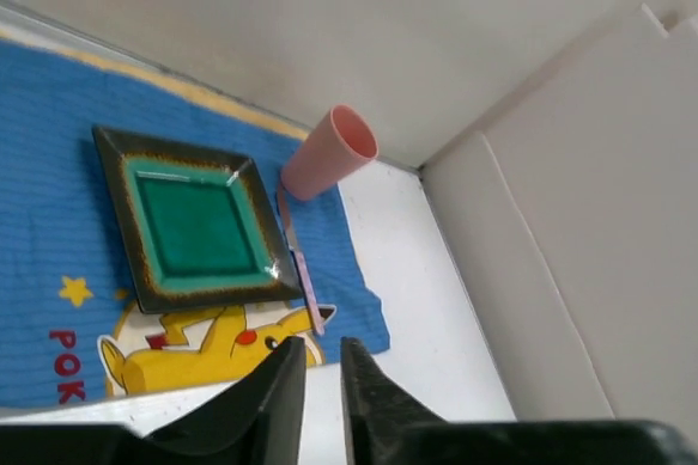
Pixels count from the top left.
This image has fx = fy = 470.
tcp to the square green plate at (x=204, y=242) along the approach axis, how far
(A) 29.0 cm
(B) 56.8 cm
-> (A) 29.0 cm
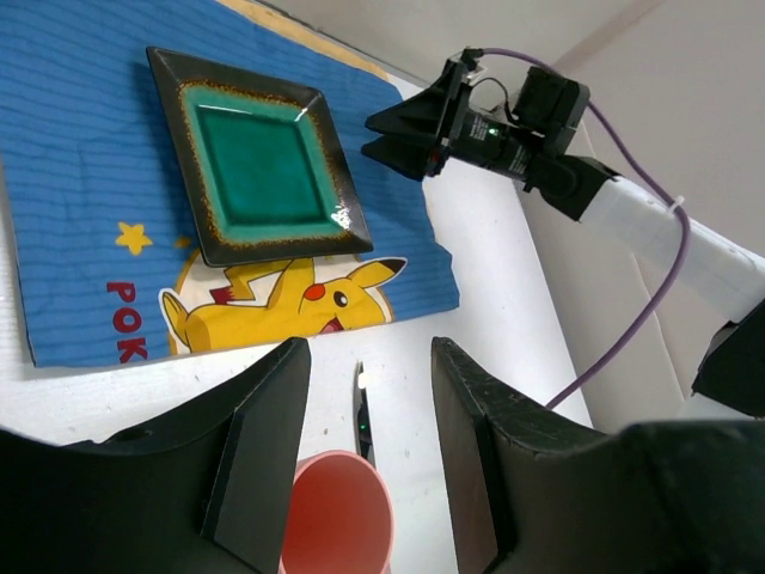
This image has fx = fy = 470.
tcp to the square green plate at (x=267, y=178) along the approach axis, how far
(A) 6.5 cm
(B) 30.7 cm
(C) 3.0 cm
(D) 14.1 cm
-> (B) 30.7 cm
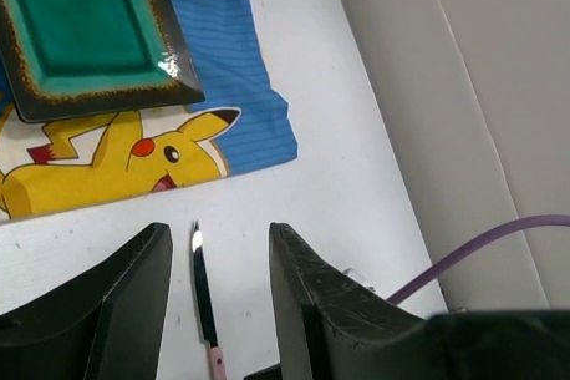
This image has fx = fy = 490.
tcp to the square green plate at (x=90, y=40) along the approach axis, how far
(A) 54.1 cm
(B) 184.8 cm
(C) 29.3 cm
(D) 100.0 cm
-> (C) 29.3 cm
